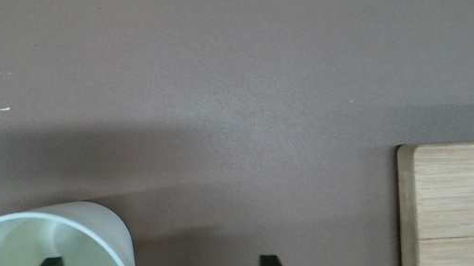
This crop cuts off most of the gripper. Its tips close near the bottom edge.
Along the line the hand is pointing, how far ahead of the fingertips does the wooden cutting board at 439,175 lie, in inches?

Something like 1.5 inches.

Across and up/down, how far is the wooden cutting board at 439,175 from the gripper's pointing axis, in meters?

The gripper should go 0.153 meters to the right and 0.032 meters up.

